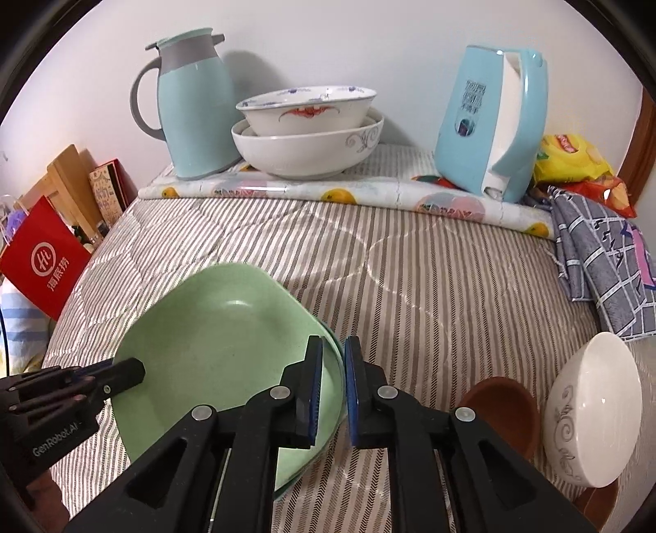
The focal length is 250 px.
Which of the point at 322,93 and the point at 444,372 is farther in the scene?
the point at 322,93

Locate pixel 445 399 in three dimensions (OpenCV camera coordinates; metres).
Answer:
(0.079, 0.085, 0.151)

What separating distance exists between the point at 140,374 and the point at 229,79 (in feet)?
1.311

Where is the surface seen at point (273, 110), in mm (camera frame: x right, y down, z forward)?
(-61, -173, 210)

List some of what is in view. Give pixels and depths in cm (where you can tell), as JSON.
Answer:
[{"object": "teal plate", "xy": [337, 349]}, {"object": "striped quilt", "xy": [410, 279], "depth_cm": 21.2}, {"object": "green plate", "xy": [213, 349], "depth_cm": 15.7}]

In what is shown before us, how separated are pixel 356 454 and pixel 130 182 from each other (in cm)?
80.5

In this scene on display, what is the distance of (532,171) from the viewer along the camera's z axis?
0.241m

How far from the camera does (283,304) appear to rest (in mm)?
152

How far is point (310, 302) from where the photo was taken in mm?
203

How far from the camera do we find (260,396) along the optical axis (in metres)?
0.073

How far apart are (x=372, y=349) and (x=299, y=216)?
16.0cm

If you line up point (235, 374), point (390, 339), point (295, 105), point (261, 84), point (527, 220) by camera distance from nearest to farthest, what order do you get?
point (235, 374)
point (390, 339)
point (295, 105)
point (527, 220)
point (261, 84)

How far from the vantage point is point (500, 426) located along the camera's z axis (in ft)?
0.405

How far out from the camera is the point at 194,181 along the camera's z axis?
0.294 metres

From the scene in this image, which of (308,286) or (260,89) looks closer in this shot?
(308,286)

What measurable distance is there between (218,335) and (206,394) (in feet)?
0.139

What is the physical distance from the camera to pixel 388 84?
0.990 feet

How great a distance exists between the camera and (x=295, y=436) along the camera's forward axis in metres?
0.064
